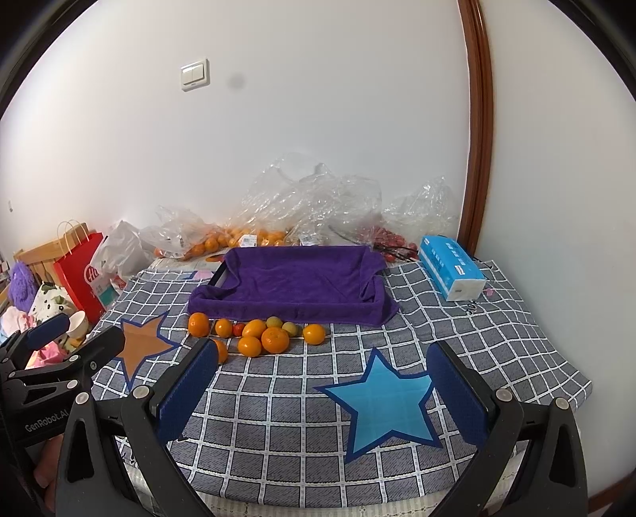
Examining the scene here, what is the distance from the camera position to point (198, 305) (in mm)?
404

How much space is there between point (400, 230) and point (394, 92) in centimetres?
38.0

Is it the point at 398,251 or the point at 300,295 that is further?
the point at 398,251

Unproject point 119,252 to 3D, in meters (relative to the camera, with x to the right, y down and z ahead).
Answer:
(-0.626, -0.058, 0.566)

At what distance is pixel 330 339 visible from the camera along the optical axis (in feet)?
1.232

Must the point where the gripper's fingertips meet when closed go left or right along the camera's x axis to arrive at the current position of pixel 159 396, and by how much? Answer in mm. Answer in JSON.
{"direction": "left", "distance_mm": 56}

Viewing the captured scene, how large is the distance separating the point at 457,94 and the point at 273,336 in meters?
0.762

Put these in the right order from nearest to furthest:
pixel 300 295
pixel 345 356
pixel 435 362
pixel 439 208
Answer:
pixel 435 362, pixel 345 356, pixel 300 295, pixel 439 208

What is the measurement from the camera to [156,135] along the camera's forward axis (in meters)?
0.534

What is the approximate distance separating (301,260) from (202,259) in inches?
10.67

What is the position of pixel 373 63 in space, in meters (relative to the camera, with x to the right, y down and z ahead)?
(0.133, -0.537, 0.455)

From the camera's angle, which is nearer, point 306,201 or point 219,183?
point 306,201

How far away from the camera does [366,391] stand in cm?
28.7

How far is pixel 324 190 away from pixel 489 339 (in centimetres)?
44.3

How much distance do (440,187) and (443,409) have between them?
52.2 cm

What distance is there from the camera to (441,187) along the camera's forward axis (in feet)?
1.835

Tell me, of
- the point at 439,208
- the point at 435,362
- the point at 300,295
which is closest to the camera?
the point at 435,362

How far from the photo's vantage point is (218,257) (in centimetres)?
60.5

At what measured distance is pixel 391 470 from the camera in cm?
19.8

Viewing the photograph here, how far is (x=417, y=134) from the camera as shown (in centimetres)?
56.3

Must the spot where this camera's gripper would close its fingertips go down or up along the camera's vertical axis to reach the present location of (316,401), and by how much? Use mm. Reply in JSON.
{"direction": "down", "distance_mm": 126}

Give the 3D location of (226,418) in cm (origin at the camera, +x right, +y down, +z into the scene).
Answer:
(-12.1, 18.6, 25.3)

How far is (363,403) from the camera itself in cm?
27.4

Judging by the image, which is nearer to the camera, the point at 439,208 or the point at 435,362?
the point at 435,362

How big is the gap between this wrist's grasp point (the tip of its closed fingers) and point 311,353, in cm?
24.1

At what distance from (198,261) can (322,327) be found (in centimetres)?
40.7

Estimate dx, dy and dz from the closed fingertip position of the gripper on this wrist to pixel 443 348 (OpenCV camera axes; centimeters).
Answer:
(5.2, -0.3, -3.5)
